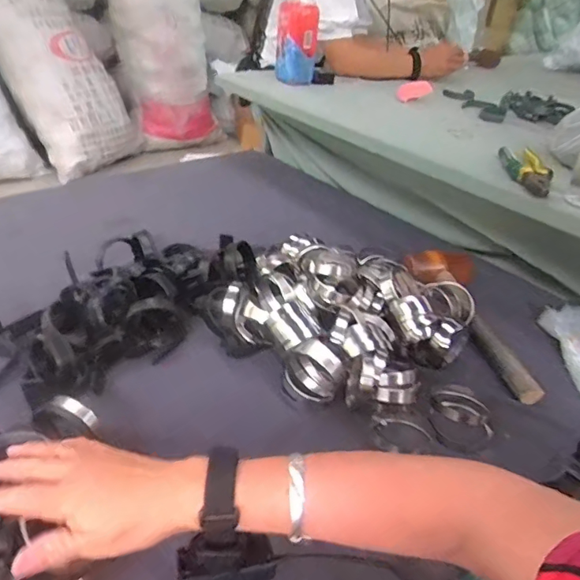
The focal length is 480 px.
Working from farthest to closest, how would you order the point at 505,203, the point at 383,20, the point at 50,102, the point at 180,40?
1. the point at 180,40
2. the point at 50,102
3. the point at 383,20
4. the point at 505,203

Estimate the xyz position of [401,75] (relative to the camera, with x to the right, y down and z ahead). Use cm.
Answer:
(28.1, -54.1, 121.2)

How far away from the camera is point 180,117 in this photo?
2372 mm

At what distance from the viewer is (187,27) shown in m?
2.083

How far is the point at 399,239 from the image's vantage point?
3.131ft

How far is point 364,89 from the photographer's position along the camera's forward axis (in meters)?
1.076

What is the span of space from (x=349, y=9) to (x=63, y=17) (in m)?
1.437

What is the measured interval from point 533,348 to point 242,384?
437 mm

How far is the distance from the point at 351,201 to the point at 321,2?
1.690 ft

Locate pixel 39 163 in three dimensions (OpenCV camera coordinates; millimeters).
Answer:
(-1088, -548, 2074)

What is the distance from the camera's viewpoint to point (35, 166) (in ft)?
6.807

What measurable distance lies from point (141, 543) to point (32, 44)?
7.204ft

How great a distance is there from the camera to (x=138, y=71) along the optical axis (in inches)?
88.26

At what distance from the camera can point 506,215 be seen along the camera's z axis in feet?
2.323

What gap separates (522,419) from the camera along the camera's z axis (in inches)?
23.09

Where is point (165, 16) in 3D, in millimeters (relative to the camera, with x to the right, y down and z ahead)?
(-564, -1234, 2168)

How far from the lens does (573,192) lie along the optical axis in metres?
0.652

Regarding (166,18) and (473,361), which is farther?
(166,18)

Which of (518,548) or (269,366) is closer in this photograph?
(518,548)

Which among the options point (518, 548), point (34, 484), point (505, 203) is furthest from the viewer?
point (505, 203)

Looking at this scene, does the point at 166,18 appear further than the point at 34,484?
Yes

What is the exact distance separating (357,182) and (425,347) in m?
0.559

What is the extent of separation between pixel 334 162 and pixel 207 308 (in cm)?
59.1
